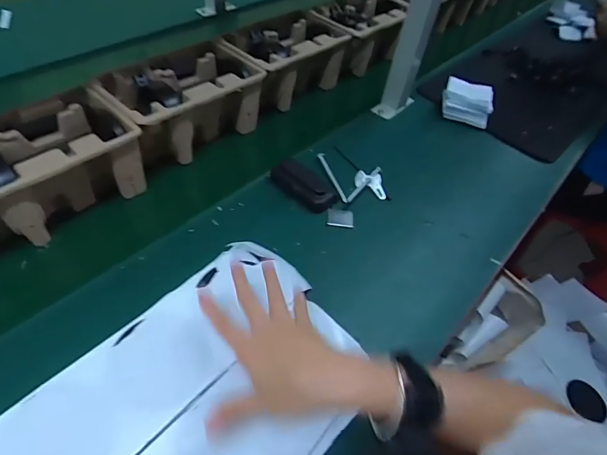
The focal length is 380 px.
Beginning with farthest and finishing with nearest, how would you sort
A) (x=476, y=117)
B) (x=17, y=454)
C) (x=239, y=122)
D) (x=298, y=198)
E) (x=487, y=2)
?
(x=487, y=2) > (x=476, y=117) > (x=239, y=122) > (x=298, y=198) > (x=17, y=454)

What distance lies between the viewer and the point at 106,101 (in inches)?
20.03

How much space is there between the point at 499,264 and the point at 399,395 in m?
0.312

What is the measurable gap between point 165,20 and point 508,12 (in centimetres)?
118.4

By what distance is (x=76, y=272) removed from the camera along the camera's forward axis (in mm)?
546

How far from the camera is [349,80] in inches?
32.01

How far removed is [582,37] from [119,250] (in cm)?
129.2

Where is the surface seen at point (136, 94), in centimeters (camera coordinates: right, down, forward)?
(-24.8, -19.8, 56.1)

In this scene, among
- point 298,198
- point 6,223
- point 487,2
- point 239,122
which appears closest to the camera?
point 6,223

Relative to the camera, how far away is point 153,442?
333mm

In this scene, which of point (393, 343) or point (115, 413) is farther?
point (393, 343)

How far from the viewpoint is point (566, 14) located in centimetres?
113.5

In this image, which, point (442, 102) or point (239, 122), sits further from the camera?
point (442, 102)

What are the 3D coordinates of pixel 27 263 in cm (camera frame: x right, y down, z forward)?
(-34.5, 4.5, 47.2)

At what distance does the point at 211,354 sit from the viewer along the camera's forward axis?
391mm

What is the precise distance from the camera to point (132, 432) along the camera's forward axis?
334mm

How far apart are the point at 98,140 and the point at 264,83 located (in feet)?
0.980

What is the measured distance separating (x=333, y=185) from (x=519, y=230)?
0.907ft

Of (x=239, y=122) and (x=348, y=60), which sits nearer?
(x=239, y=122)

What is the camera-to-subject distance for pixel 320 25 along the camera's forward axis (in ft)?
2.452

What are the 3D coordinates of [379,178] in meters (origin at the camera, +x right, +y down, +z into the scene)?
(0.119, -0.077, 0.590)

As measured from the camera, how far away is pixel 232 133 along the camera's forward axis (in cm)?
65.8

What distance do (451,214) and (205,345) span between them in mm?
398
